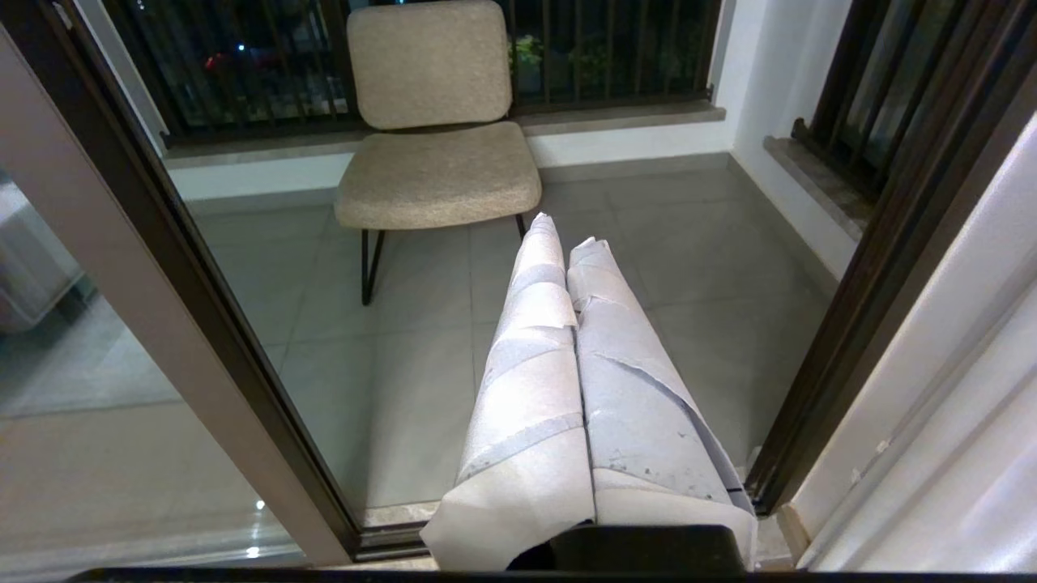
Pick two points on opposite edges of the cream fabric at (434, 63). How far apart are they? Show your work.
Real size: about 51.2 cm
Edges: (353, 70), (506, 58)
Size in pixels = sqrt((506 - 353)^2 + (70 - 58)^2) = 153 px
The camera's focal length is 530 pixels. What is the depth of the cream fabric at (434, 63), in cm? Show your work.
Depth = focal length * real size / size in pixels = 530 * 51.2 / 153 = 177.4 cm
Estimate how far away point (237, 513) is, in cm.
112.8
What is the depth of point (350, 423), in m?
1.452
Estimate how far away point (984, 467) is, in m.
0.613
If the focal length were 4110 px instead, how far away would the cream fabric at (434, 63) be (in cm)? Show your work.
Depth = focal length * real size / size in pixels = 4110 * 51.2 / 153 = 1375.4 cm
